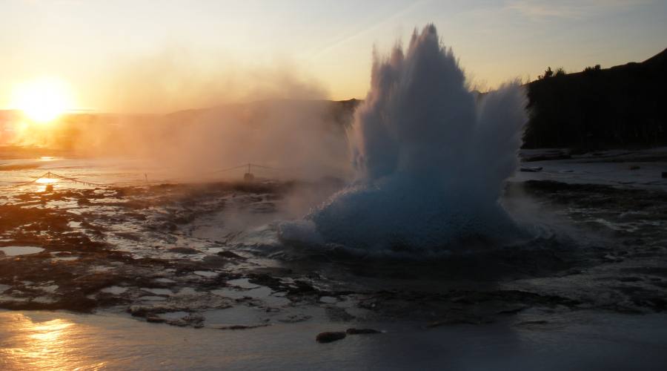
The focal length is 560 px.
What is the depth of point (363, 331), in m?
4.316
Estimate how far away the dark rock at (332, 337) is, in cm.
414.8
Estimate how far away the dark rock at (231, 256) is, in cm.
741.4
